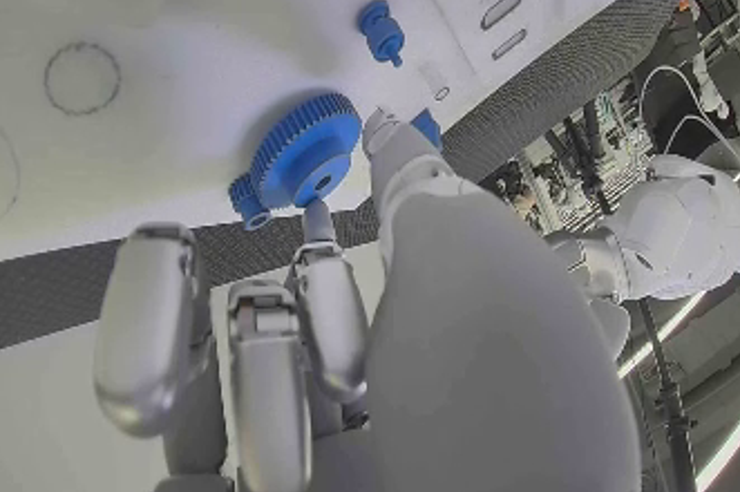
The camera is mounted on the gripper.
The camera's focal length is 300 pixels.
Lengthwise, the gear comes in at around 6.1 centimetres.
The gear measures 4.2 centimetres across.
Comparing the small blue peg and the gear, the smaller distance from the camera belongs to the small blue peg.
